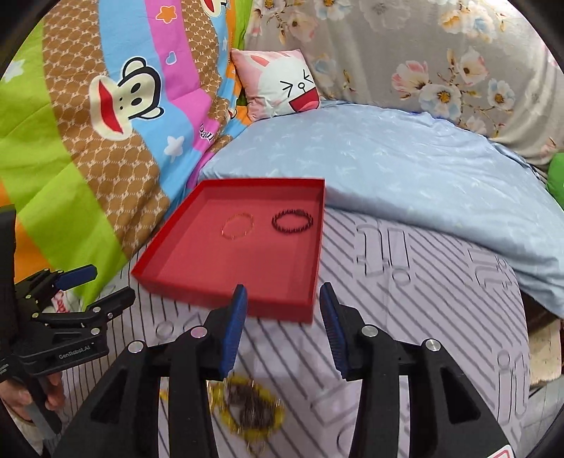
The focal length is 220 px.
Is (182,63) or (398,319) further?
(182,63)

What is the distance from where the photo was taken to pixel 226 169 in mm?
458

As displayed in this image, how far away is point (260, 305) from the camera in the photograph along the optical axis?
0.21m

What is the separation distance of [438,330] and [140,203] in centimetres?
50.3

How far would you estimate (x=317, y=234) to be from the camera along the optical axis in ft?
1.01

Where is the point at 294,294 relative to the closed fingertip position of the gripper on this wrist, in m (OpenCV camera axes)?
(0.013, 0.033, 0.130)

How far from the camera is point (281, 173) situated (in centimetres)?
41.2

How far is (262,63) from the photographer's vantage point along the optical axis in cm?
66.3

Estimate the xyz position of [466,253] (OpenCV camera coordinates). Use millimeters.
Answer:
(305, 28, 267)

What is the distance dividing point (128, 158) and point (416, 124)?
0.98 metres

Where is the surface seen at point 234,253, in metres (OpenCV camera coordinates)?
(-0.072, 0.024, 0.321)

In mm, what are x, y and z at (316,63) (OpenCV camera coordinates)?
(159, -835, 796)

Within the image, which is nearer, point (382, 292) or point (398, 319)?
point (398, 319)

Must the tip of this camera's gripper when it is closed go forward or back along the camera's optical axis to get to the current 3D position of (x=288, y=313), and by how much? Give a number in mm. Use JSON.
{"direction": "forward", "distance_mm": 84}

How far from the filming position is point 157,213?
0.38 metres

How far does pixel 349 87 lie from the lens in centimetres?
83.8

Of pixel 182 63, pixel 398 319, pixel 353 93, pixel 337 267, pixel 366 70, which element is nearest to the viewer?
pixel 398 319

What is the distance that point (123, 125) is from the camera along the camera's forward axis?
313 mm

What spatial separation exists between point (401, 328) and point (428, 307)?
0.05m

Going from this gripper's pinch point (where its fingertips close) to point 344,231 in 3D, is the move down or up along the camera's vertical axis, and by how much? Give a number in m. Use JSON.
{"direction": "up", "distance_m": 0.046}

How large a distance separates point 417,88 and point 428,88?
5.7 cm

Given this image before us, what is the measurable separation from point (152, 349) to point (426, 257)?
13.33 inches

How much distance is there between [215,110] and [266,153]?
9.56 inches

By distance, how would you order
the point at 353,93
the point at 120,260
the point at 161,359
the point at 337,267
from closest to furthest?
the point at 161,359 → the point at 337,267 → the point at 120,260 → the point at 353,93

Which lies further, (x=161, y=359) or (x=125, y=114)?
(x=125, y=114)

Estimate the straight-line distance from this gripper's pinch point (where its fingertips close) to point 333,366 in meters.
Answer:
0.12

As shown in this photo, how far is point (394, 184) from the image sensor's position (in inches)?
14.42
